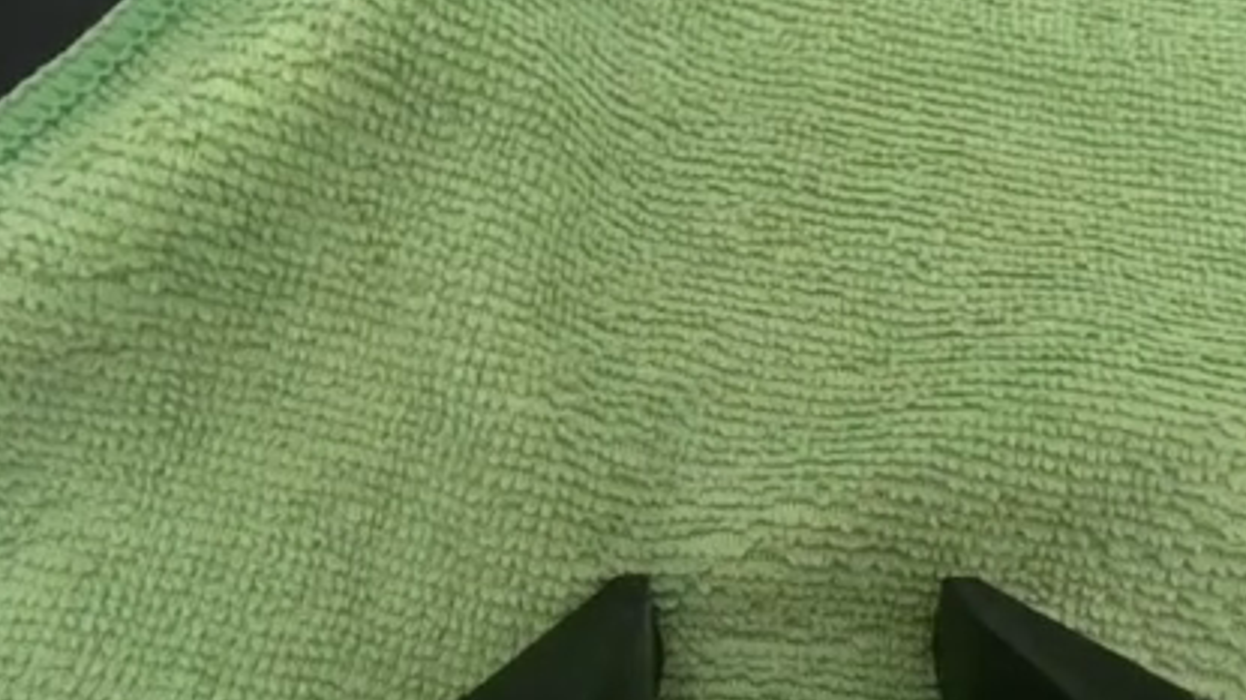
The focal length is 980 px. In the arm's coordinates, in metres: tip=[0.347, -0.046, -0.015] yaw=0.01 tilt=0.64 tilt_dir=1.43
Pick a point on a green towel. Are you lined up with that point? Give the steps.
Green towel: at (806, 259)
Spot straight below the gripper: (799, 629)
Offset right in the image ≈ 0.002 m
Offset up in the image ≈ 0.047 m
Image right, in the arm's axes = (cos(yaw), sin(yaw)) = (cos(0.01), sin(0.01)) = (1.000, 0.010)
Image up, in the arm's axes = (-sin(yaw), cos(yaw)) = (-0.010, 1.000)
Move = offset right × image right + offset up × image up = 0.002 × (1.000, 0.010) + 0.047 × (-0.010, 1.000) = (0.002, 0.047) m
Target = tip + move = (0.347, -0.046) + (0.002, 0.047) = (0.349, 0.001) m
Length of the move = √(0.002² + 0.047²) = 0.047 m
Lined up (within 0.02 m)? 0.047 ≥ 0.02, so no
